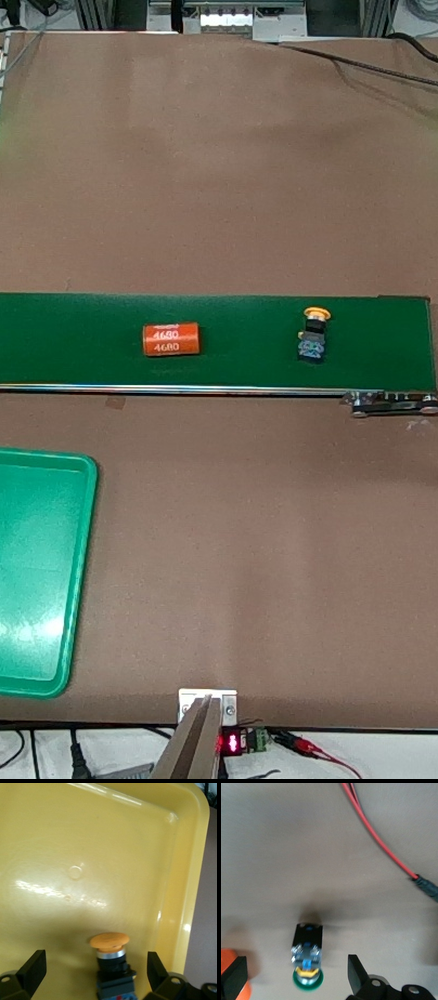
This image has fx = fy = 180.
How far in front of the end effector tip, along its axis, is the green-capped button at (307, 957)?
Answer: 0.009 m
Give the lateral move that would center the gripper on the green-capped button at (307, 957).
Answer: 0.009 m right
